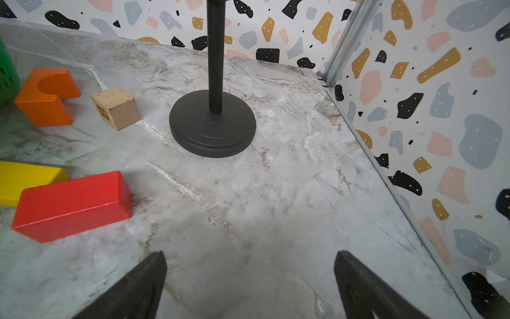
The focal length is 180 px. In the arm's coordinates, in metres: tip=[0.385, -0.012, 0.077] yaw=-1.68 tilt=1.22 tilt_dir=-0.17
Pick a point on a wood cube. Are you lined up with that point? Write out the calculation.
Wood cube: at (116, 108)
Where the gripper would land, going straight down: (238, 284)
Gap right in the picture ≈ -0.145 m
Gap up in the picture ≈ 0.137 m
Picture right, in the arm's axes = (cos(yaw), sin(yaw)) = (cos(-1.68), sin(-1.68)) = (-0.109, -0.994)
Picture up, in the arm's axes = (-sin(yaw), cos(yaw)) = (0.994, -0.109)
Move = gap right · picture right + gap up · picture up = -0.145 · (-0.109, -0.994) + 0.137 · (0.994, -0.109) = (0.152, 0.129) m
New position = tip + move = (0.385, -0.012) + (0.152, 0.129) = (0.537, 0.117) m
Distance to move = √(0.152² + 0.129²) = 0.199 m
Lined up (within 0.02 m)? 0.199 ≥ 0.02, so no
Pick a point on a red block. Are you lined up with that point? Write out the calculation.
Red block: at (72, 204)
Where the gripper would land, going straight down: (238, 284)
Gap right in the picture ≈ -0.123 m
Gap up in the picture ≈ 0.034 m
Picture right, in the arm's axes = (cos(yaw), sin(yaw)) = (cos(-1.68), sin(-1.68)) = (-0.109, -0.994)
Picture up, in the arm's axes = (-sin(yaw), cos(yaw)) = (0.994, -0.109)
Move = gap right · picture right + gap up · picture up = -0.123 · (-0.109, -0.994) + 0.034 · (0.994, -0.109) = (0.047, 0.119) m
New position = tip + move = (0.385, -0.012) + (0.047, 0.119) = (0.432, 0.107) m
Distance to move = √(0.047² + 0.119²) = 0.128 m
Lined up (within 0.02 m)? 0.128 ≥ 0.02, so no
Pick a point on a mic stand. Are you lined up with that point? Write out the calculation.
Mic stand: at (213, 124)
Where the gripper would land, going straight down: (238, 284)
Gap right in the picture ≈ -0.043 m
Gap up in the picture ≈ 0.145 m
Picture right, in the arm's axes = (cos(yaw), sin(yaw)) = (cos(-1.68), sin(-1.68)) = (-0.109, -0.994)
Picture up, in the arm's axes = (-sin(yaw), cos(yaw)) = (0.994, -0.109)
Move = gap right · picture right + gap up · picture up = -0.043 · (-0.109, -0.994) + 0.145 · (0.994, -0.109) = (0.149, 0.027) m
New position = tip + move = (0.385, -0.012) + (0.149, 0.027) = (0.534, 0.015) m
Distance to move = √(0.149² + 0.027²) = 0.151 m
Lined up (within 0.02 m)? 0.151 ≥ 0.02, so no
